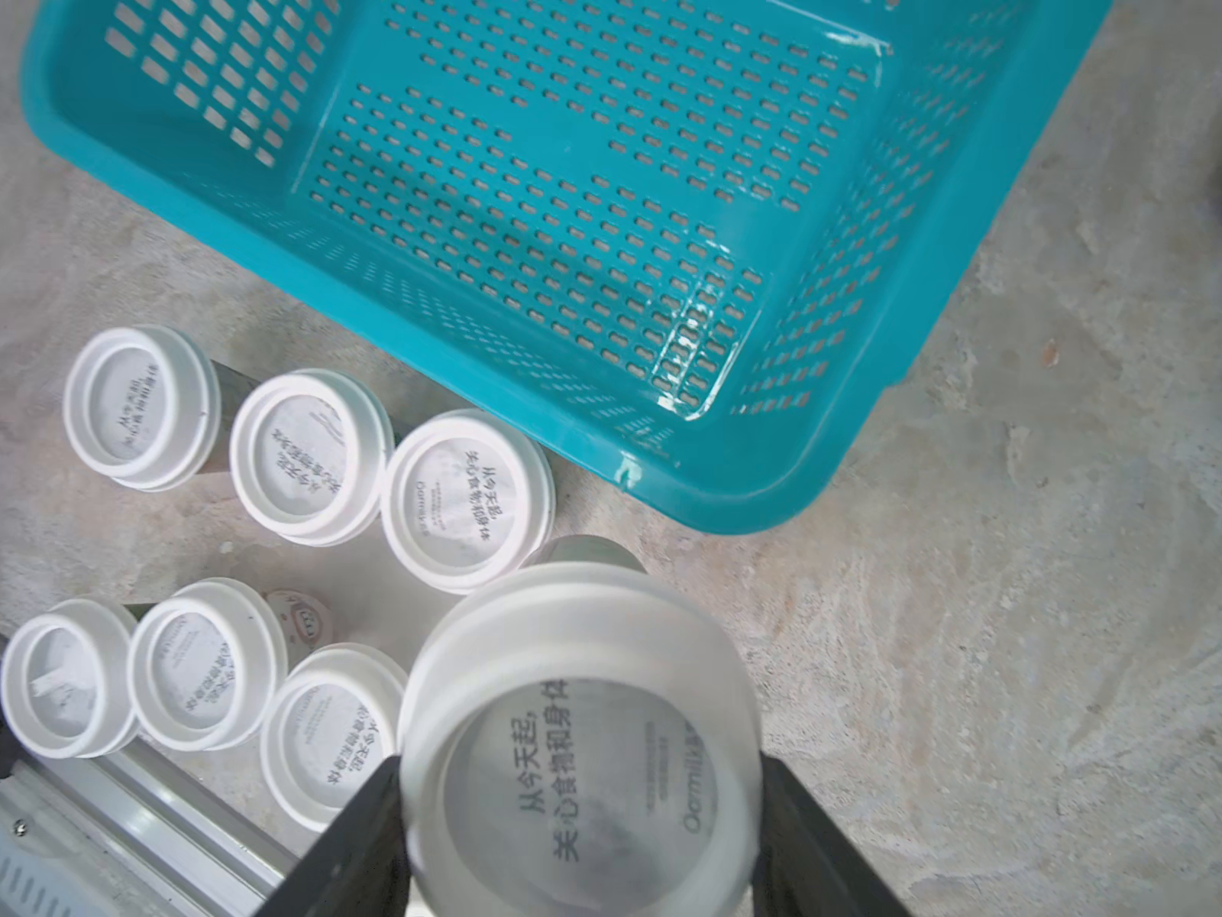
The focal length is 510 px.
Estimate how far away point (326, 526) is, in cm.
21.6
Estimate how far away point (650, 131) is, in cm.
26.6
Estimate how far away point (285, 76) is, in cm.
27.7
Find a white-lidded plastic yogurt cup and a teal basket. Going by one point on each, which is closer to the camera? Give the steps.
White-lidded plastic yogurt cup: pixel (313, 428), depth ≈ 22.7 cm
Teal basket: pixel (649, 215), depth ≈ 26.7 cm
Depths: 22.7 < 26.7
Answer: white-lidded plastic yogurt cup
